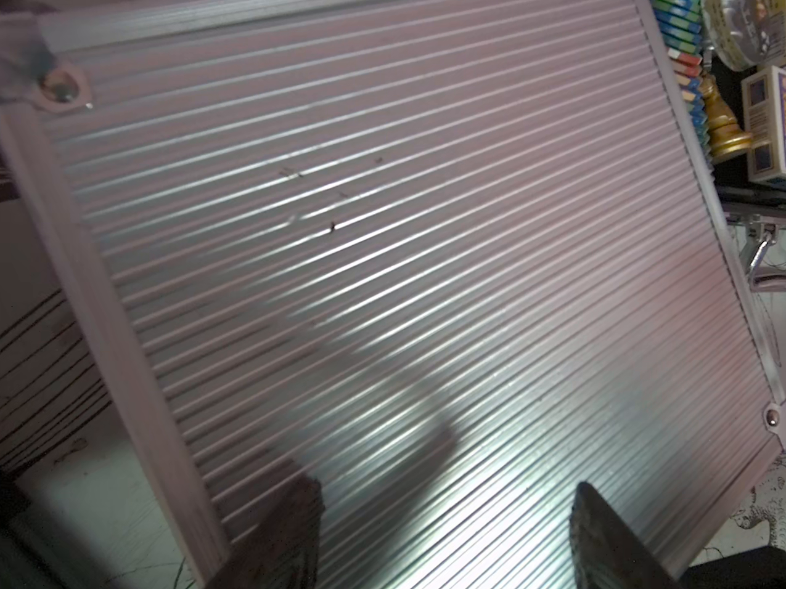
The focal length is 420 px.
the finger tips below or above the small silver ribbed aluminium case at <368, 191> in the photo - Below.
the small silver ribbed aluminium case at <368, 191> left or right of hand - Left.
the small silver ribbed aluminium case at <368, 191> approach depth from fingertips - 4.7 centimeters.
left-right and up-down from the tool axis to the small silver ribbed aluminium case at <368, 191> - 2.1 centimeters left, 5.5 centimeters up.
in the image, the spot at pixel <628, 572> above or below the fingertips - Below.
